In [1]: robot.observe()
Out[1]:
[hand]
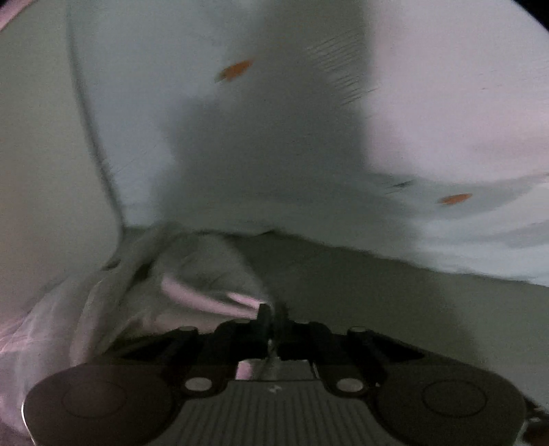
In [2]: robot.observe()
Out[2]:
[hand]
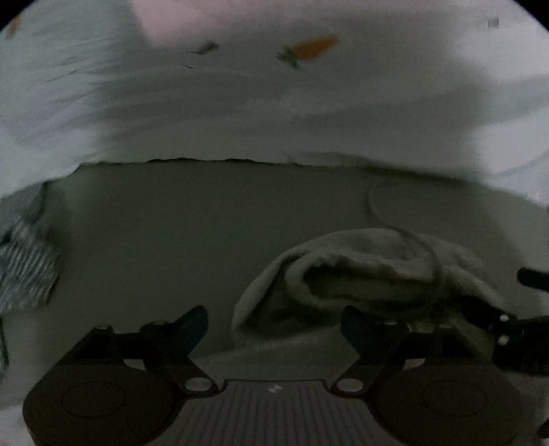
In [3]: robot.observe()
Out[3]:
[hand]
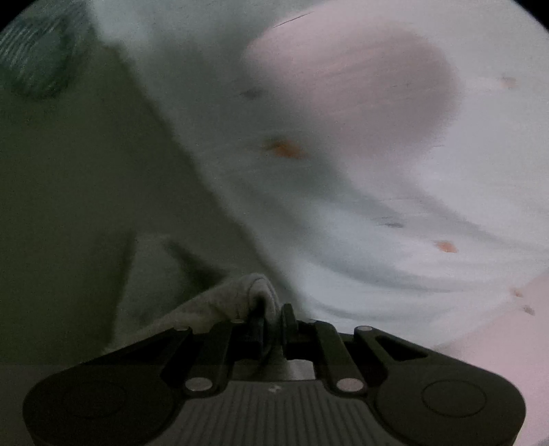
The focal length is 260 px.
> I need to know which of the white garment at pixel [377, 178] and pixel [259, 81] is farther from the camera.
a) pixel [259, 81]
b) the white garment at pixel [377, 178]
b)
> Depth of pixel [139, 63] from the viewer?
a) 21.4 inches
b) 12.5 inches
b)
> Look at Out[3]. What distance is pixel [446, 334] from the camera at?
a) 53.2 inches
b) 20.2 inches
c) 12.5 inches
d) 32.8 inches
d)
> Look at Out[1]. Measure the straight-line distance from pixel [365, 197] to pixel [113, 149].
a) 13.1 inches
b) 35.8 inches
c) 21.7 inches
c)
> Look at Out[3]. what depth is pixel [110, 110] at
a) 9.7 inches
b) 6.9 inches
a)
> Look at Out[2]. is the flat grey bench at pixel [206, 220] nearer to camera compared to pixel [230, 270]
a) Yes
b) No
b)
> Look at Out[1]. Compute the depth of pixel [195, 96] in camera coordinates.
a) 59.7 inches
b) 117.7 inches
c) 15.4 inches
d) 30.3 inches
c)
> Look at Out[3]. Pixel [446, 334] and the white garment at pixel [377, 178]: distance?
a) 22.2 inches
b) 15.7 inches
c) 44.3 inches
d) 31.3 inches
d)
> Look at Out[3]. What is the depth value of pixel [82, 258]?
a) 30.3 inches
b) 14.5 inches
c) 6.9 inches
c)
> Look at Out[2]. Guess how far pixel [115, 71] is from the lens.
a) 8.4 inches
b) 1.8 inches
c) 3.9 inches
a)
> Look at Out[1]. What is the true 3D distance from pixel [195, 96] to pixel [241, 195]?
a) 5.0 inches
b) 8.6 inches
b)
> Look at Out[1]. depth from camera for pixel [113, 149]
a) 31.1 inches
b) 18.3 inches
b)
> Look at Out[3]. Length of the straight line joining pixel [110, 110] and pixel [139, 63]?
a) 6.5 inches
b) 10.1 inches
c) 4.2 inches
a)
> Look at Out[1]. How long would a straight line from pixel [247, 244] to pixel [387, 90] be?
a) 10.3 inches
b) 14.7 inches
b)
